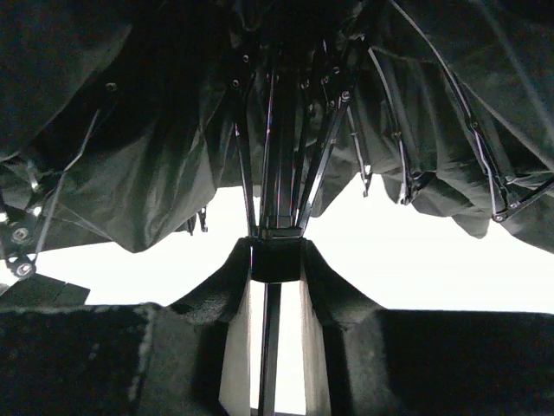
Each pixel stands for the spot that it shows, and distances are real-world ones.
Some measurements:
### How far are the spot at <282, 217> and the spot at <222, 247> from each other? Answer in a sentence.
The Euclidean distance from the spot at <282, 217> to the spot at <222, 247> measures 55.7 centimetres.

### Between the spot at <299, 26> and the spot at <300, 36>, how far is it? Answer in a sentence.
The estimated distance from the spot at <299, 26> to the spot at <300, 36> is 0.3 centimetres.

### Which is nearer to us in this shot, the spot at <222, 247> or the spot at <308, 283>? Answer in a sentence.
When the spot at <222, 247> and the spot at <308, 283> are compared by distance to the camera, the closer is the spot at <308, 283>.

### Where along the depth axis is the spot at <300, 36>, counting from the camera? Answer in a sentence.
The camera sees the spot at <300, 36> at a depth of 11.8 centimetres.

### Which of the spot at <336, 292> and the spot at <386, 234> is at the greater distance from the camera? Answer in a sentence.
Of the spot at <336, 292> and the spot at <386, 234>, the one with the larger depth is the spot at <386, 234>.

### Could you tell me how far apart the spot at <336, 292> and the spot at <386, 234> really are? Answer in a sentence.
From the spot at <336, 292> to the spot at <386, 234> it is 49.7 centimetres.

